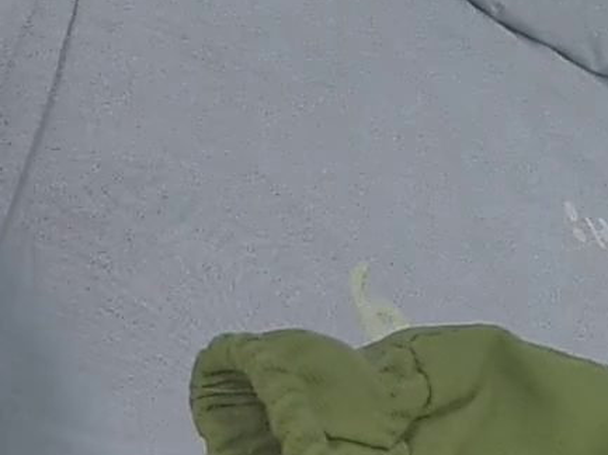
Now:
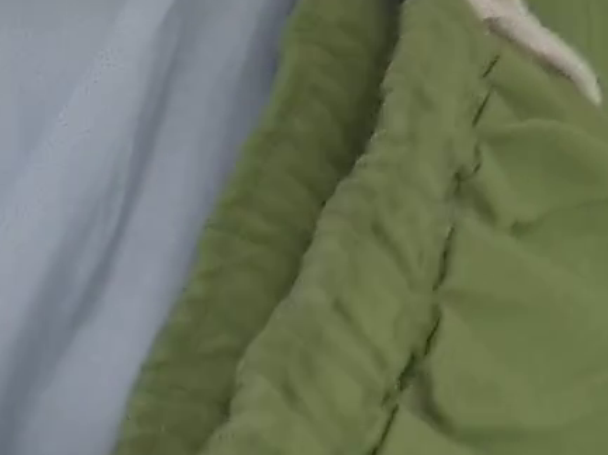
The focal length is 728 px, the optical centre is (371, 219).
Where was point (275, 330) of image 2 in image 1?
moved
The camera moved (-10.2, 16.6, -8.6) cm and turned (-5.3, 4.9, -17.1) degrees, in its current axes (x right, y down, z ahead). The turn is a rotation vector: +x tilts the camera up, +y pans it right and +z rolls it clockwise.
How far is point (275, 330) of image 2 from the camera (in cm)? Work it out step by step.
Match in image 1: it moved, so can't triangulate
Estimated depth ≈ 10.3 cm
